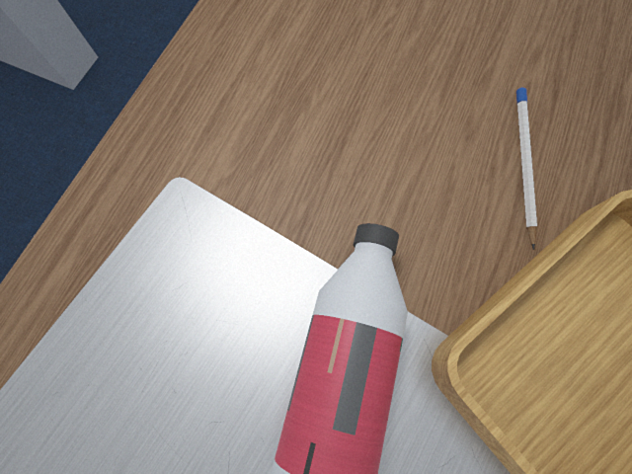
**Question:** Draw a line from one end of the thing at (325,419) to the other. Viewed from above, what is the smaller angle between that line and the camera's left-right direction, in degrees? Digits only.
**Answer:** 75

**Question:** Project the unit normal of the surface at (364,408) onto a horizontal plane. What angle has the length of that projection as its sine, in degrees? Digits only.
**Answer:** 23

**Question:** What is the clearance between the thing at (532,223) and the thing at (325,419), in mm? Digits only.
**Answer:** 111

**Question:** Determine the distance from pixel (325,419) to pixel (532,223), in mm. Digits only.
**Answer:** 216

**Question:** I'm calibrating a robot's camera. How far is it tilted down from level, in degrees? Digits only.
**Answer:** 72

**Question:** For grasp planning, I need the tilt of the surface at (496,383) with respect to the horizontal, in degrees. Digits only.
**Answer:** 0

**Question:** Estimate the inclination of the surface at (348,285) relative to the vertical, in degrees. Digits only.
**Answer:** 53

